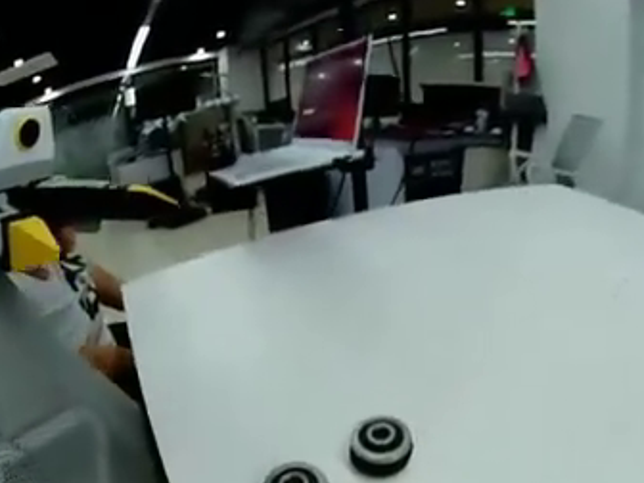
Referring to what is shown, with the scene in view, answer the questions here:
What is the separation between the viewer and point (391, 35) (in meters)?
3.97

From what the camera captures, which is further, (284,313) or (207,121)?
(207,121)

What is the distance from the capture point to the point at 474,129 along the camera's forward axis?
8.301 feet

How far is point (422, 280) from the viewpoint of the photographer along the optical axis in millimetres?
506

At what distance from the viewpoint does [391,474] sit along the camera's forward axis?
233 millimetres

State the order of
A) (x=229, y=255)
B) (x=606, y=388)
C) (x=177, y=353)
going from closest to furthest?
(x=606, y=388) → (x=177, y=353) → (x=229, y=255)

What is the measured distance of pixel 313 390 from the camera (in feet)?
1.07

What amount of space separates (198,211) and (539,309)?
12.642 ft

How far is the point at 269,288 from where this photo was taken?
20.49 inches

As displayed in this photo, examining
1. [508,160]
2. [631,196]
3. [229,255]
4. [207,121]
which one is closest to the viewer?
[229,255]

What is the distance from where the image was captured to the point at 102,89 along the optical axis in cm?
448.7

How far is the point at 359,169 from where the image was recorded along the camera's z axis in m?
0.94

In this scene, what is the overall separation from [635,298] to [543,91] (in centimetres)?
221.0

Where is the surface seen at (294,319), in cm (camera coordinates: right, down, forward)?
(-3.1, 8.5, 44.3)

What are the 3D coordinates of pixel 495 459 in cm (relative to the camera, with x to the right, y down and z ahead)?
(12.2, 14.8, 23.5)

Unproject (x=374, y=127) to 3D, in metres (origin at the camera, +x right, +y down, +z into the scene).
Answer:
(0.344, -0.811, 2.757)

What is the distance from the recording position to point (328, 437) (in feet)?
0.90

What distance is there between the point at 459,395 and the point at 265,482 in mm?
174

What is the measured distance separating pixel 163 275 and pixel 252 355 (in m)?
0.30

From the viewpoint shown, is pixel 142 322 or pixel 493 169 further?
pixel 493 169

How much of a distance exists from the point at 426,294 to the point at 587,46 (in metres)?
2.29

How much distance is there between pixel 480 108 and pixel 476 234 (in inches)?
87.68

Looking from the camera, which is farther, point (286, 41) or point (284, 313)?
point (286, 41)
